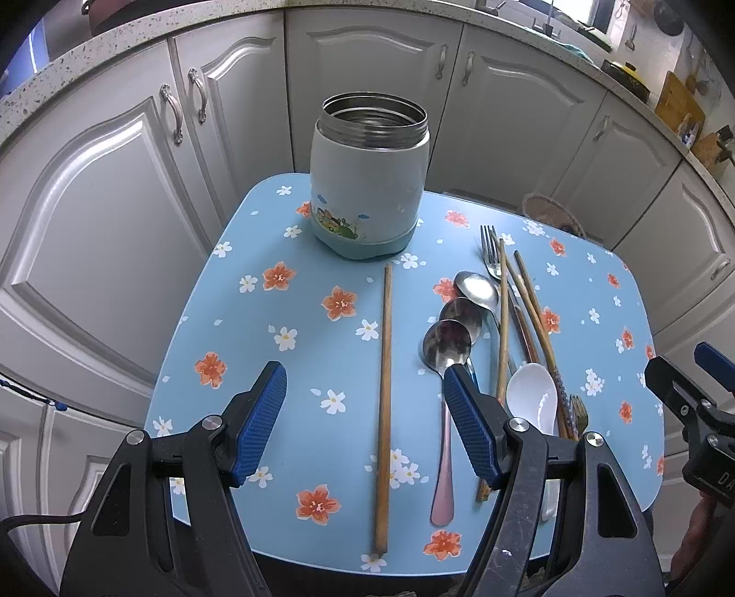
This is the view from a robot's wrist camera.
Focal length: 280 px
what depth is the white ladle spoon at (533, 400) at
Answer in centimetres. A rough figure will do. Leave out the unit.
19

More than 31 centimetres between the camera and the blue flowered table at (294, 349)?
nope

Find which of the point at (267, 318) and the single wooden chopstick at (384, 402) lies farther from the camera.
point at (267, 318)

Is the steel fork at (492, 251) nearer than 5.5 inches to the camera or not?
nope

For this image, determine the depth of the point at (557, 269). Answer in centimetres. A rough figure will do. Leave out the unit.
28

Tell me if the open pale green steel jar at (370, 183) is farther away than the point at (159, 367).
nope

